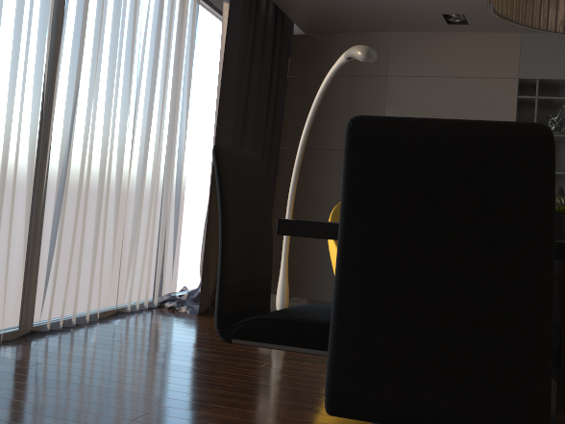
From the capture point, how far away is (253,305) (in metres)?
2.63

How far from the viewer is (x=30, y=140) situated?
436 centimetres

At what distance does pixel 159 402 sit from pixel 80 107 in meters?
2.17

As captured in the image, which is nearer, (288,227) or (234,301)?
(288,227)

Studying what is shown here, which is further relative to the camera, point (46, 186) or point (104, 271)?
point (104, 271)

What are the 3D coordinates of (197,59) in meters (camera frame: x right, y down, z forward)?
(-0.70, -1.27, 6.94)

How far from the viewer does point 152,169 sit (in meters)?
5.99

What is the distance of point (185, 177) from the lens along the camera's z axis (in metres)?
6.70

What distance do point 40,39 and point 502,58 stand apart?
4343 millimetres

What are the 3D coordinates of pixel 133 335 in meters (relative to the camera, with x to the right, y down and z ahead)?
(-0.87, 0.71, 4.98)

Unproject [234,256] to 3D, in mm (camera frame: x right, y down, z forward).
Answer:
(-139, 127, 2477)

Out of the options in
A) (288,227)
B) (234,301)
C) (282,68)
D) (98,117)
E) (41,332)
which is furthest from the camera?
(282,68)

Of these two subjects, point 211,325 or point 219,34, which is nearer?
point 211,325

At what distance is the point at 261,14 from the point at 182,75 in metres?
1.04

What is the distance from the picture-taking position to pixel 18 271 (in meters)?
4.39

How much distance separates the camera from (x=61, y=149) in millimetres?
4694

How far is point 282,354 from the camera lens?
4.72m

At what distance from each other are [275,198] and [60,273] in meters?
3.49

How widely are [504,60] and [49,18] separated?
427 centimetres

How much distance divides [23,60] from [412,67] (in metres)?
4.15

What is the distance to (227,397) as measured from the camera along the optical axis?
140 inches

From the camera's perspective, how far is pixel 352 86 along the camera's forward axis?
777 cm

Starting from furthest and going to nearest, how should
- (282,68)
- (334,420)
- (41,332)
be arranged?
(282,68) > (41,332) > (334,420)
